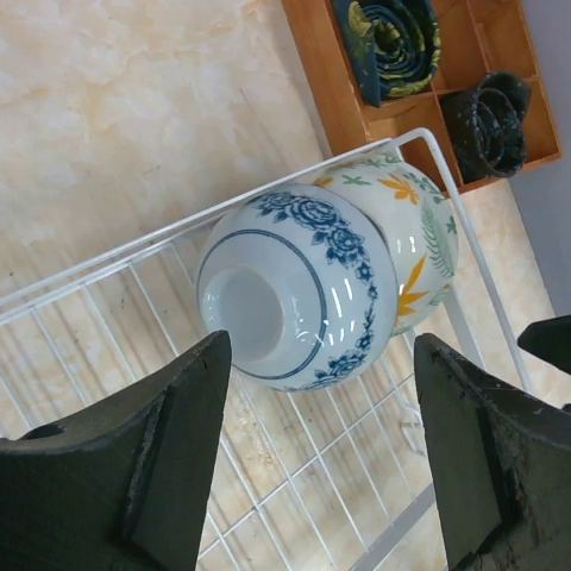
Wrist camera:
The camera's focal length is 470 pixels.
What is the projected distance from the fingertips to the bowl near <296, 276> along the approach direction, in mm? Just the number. 57
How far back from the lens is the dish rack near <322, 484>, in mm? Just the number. 364
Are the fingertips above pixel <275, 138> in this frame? no
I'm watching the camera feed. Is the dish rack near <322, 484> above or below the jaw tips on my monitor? below
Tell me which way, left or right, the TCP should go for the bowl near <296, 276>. left
